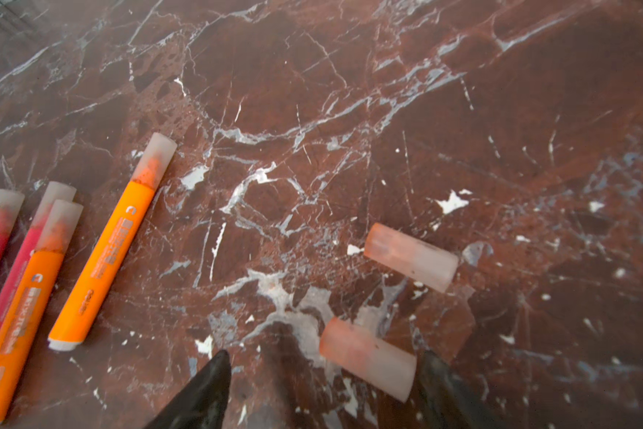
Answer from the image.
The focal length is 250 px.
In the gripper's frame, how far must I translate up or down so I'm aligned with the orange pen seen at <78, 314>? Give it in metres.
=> 0.021m down
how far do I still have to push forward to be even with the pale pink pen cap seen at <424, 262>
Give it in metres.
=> 0.019m
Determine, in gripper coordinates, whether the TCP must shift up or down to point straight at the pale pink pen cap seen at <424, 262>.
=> up
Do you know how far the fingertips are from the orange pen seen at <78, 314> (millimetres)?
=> 146mm
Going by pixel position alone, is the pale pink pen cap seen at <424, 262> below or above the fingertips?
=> above
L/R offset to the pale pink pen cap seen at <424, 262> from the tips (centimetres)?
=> 4.2cm to the right
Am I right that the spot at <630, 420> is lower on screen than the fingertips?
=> yes
